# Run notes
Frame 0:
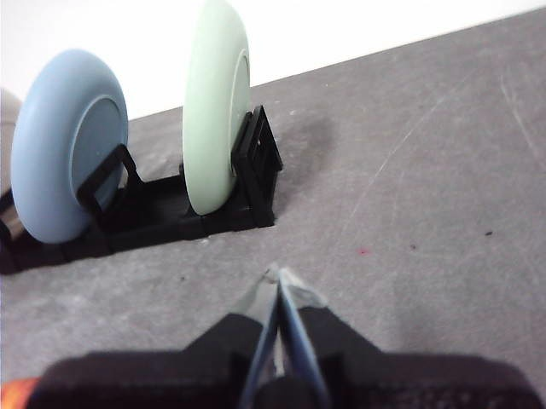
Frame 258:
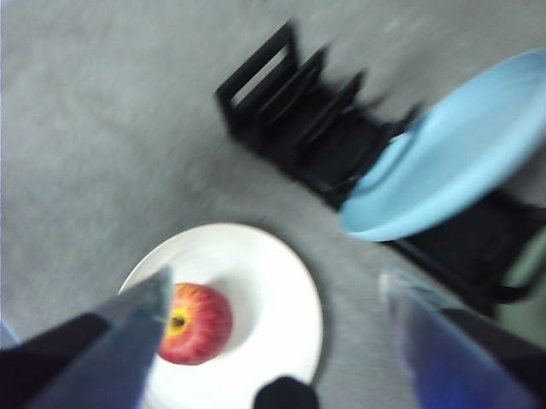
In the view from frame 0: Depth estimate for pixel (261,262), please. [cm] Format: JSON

{"answer_cm": 32.9}

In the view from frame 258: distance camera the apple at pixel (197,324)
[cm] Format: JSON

{"answer_cm": 31.6}

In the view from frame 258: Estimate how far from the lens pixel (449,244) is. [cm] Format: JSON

{"answer_cm": 38.3}

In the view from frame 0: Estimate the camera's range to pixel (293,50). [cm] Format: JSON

{"answer_cm": 72.6}

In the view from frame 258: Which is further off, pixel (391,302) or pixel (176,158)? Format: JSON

{"answer": "pixel (176,158)"}

